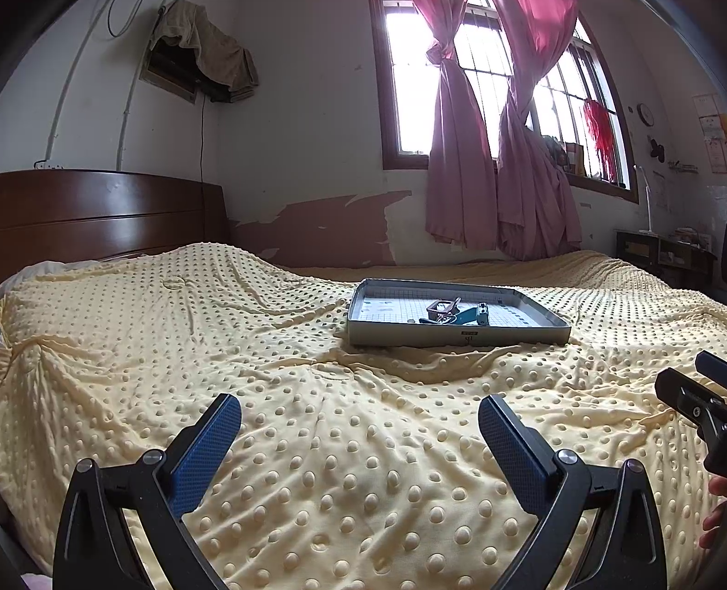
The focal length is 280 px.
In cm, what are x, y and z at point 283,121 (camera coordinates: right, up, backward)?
(-41.9, 94.2, -128.0)

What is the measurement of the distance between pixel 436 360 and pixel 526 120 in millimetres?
1606

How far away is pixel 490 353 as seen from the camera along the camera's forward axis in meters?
0.33

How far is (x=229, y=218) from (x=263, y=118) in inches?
23.62

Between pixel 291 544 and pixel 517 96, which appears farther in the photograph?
pixel 517 96

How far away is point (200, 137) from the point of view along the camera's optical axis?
43.65 inches

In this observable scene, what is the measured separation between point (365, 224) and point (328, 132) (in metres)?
0.54

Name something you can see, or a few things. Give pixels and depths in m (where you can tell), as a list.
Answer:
- grey metal tray [457,337]: 0.365 m
- teal box [475,315]
- yellow bedspread [295,410]: 0.236 m
- dark wooden headboard [97,216]
- dark side table [660,253]

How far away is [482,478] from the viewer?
14.5cm

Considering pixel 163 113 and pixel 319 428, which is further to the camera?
pixel 163 113

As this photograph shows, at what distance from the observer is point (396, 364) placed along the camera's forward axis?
0.34m

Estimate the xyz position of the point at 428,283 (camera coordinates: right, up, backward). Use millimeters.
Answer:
(140, 25, -600)

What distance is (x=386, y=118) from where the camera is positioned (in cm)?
126.0

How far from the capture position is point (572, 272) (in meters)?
1.02

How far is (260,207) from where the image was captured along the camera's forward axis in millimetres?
1396

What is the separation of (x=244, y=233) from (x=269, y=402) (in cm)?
138.3

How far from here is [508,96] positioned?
116.4cm
